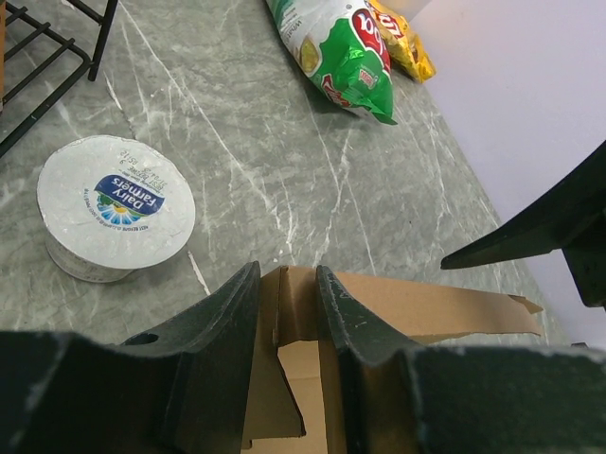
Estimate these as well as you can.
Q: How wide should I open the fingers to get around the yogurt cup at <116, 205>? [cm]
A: It measures about 7.2 centimeters.
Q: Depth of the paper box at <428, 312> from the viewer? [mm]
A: Approximately 191 millimeters.
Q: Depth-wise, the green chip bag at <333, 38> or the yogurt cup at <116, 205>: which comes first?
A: The yogurt cup is closer to the camera.
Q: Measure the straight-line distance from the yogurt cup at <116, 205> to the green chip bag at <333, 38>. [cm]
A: The distance is about 28.7 centimeters.
